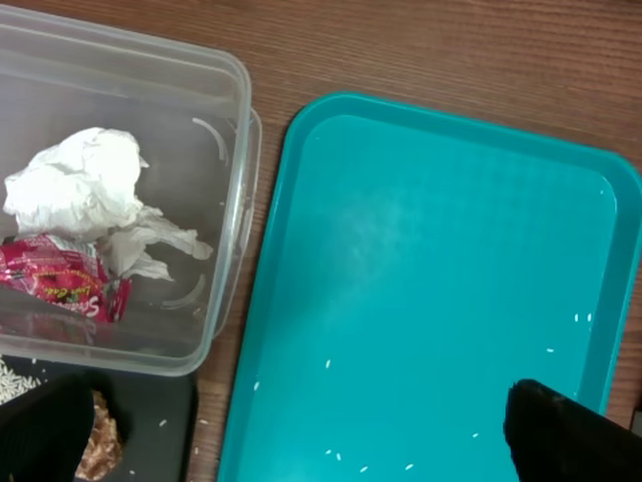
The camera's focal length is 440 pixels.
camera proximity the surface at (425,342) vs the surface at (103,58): surface at (103,58)
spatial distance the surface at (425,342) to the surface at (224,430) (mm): 180
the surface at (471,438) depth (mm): 370
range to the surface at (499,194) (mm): 367
